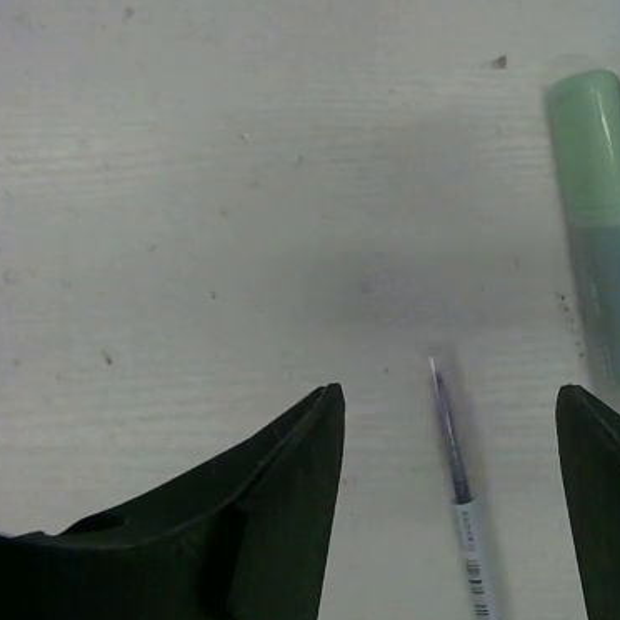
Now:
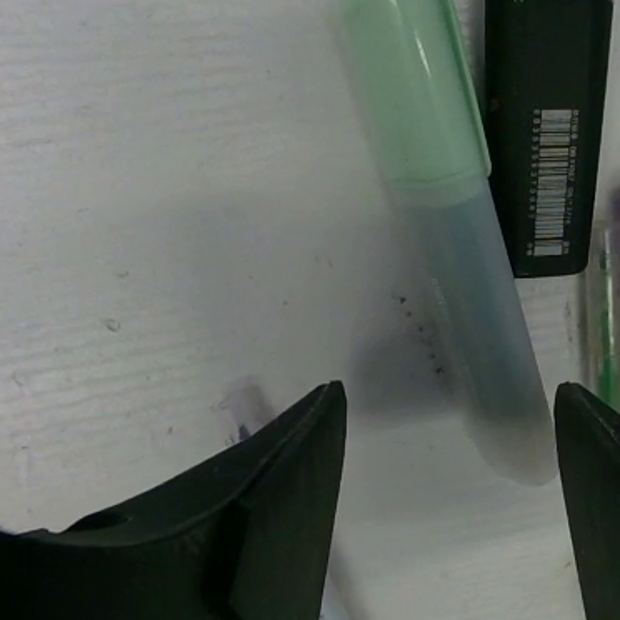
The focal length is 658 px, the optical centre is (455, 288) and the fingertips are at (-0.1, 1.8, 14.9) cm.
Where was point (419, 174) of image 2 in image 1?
[591, 204]
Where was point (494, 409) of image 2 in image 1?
out of view
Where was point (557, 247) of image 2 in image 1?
out of view
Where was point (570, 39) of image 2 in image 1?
out of view
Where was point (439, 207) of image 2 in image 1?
[602, 227]
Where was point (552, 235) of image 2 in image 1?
out of view
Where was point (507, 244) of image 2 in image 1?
out of view
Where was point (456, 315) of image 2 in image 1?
[604, 309]
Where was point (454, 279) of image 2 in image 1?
[605, 281]
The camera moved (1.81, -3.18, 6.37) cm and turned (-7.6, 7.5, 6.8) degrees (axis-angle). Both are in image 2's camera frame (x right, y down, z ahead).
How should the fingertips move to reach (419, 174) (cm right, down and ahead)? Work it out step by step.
Match in image 1: (591, 204)
Lens distortion: small
With the camera's turn undone = (591, 204) rotated by (7.6, -7.5, -6.8) degrees = (489, 105)
Disparity in x = 489 - 419 = 70 px
Pixels from centre = 489 - 455 = 34 px
Depth = (focal length * move right - pixels from centre * move ahead) / disparity = (658 * 1.81 - 34 * 6.37) / 70 = (1190.98 - 216.58) / 70 = 974.4 / 70 = 13.9 cm
Right of the camera = (x - centre x) * depth / focal length = (419 - 455) * 13.9 / 658 = -0.8 cm
Down from the camera = (y - centre y) * depth / focal length = (174 - 288) * 13.9 / 658 = -2.4 cm
From the fingertips = (right, down, depth) - fingertips = (-0.8, -2.4, 13.9) - (-0.1, 1.8, 14.9) = (-0.7, -4.2, -1.0) cm
Would the fingertips close on that exact spot? no
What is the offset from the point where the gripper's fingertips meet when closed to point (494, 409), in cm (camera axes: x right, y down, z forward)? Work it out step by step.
Match in image 1: out of view, so can't triangulate
Depth by eye ~ 15.5 cm
Right of the camera = (x - centre x) * depth / focal length = (494 - 455) * 15.5 / 658 = 0.9 cm
Down from the camera = (y - centre y) * depth / focal length = (409 - 288) * 15.5 / 658 = 2.9 cm
From the fingertips = (right, down, depth) - fingertips = (0.9, 2.9, 15.5) - (-0.1, 1.8, 14.9) = (1.0, 1.1, 0.6) cm
Would the fingertips close on that exact spot? maybe
